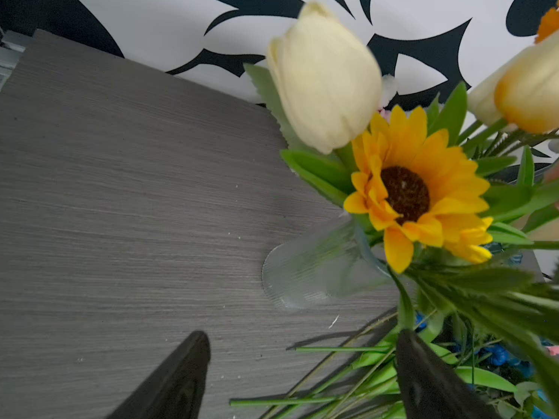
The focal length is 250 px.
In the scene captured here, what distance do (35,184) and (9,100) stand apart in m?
0.104

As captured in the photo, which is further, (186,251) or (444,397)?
(186,251)

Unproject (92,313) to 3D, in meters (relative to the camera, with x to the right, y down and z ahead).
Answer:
(-0.185, 0.097, 0.267)

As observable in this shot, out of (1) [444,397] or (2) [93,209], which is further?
(2) [93,209]

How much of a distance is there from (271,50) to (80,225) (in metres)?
0.302

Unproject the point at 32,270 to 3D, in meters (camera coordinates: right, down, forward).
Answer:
(-0.238, 0.055, 0.263)

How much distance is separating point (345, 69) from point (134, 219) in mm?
304

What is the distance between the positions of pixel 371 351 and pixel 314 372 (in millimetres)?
89

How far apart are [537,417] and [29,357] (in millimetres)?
660

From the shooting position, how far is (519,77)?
10.4 cm

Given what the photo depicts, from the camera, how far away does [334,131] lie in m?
0.095

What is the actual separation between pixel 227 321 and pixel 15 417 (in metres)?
0.177

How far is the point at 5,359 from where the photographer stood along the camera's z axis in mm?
236

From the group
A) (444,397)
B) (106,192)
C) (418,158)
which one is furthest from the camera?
(106,192)

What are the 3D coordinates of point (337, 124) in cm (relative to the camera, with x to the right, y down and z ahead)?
(2.2, -3.0, 9.2)

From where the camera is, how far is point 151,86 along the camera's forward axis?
38.0 cm

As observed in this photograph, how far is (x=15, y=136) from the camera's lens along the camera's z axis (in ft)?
0.980

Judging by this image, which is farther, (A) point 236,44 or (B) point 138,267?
(A) point 236,44

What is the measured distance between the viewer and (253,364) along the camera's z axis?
301 mm

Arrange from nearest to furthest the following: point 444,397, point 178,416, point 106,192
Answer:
1. point 444,397
2. point 178,416
3. point 106,192

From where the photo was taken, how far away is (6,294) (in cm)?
25.1

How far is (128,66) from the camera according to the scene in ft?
1.239

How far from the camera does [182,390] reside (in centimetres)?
8.2
